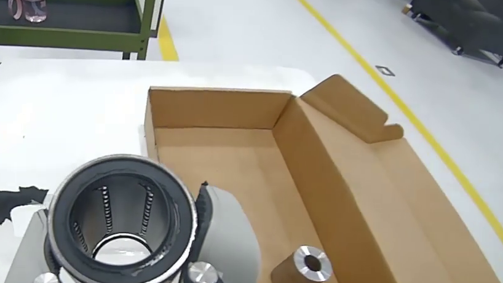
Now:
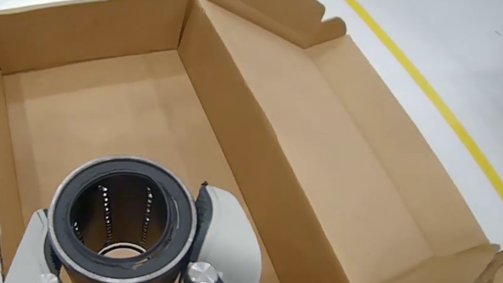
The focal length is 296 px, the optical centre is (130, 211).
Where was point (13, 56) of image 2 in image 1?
[163, 116]
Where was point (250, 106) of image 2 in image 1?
[333, 175]
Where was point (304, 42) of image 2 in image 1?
[369, 138]
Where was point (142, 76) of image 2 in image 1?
[245, 144]
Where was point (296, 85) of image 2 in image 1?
[364, 168]
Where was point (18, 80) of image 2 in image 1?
[157, 132]
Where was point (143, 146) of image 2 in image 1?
[245, 192]
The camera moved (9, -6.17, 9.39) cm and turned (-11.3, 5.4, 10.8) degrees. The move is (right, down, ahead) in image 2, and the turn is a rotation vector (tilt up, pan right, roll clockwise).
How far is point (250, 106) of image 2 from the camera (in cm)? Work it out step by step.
In image 1: (333, 175)
Lens distortion: too large to triangulate
Depth by eye ~ 24.5 cm
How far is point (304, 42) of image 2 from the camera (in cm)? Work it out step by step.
In image 1: (369, 138)
Lens distortion: too large to triangulate
Depth by eye ~ 37.4 cm
